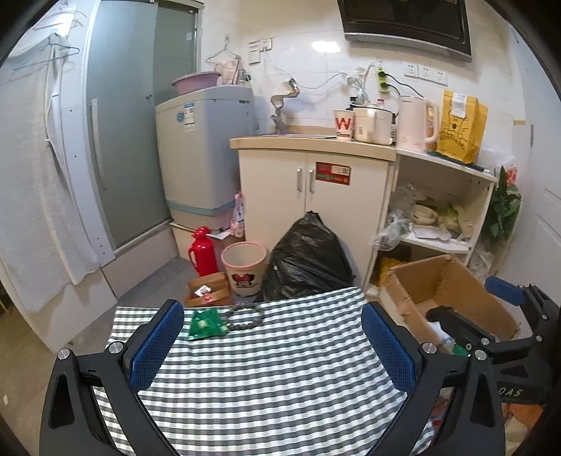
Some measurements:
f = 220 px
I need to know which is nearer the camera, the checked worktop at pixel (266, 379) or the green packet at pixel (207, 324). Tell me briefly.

That's the checked worktop.

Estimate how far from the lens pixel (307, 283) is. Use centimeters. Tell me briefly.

87 centimeters.

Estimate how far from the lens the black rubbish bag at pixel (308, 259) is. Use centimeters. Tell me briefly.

Depth: 89 centimeters.

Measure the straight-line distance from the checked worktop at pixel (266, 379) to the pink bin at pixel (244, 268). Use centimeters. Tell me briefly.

75 centimeters or so.

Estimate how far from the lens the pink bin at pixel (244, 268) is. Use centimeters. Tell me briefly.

Close to 103 centimeters.

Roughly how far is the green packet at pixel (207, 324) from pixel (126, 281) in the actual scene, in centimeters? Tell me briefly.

About 112 centimeters apart.

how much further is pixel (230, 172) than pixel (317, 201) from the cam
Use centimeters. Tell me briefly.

Roughly 18 centimeters.

